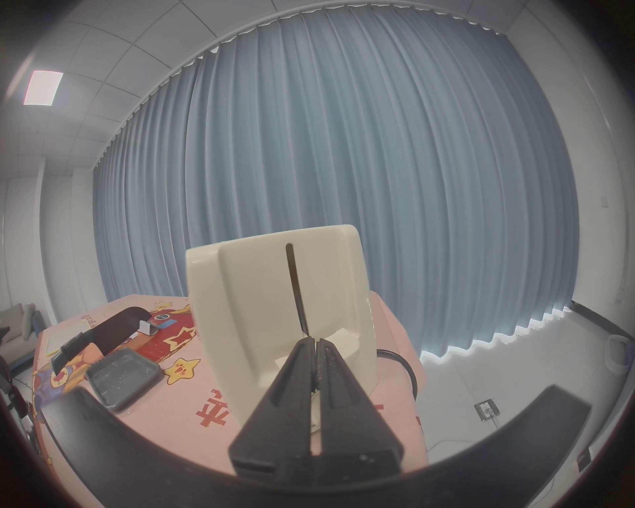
Question: is pixel (248, 175) further away than 40 centimeters from cam
Answer yes or no.
Answer: yes

Question: Please tell me the depth of pixel (275, 137) as seen from the camera.
Answer: 86.4 centimeters

Question: I need the actual distance from pixel (183, 235) to pixel (275, 137), not the on-screen one.
Answer: 93.3 centimeters

Question: how far apart pixel (248, 175) and pixel (409, 147)
Answer: 91.3 centimeters

Question: Relative to the camera, is pixel (380, 177) farther off than pixel (169, 212)? Answer yes or no.
Answer: no

Question: Of pixel (401, 174) and pixel (183, 235), which one is farther from the camera?
Answer: pixel (183, 235)

Question: Give an estimate of the distance between pixel (401, 174) and pixel (169, 212).
Answer: 160.0 centimeters

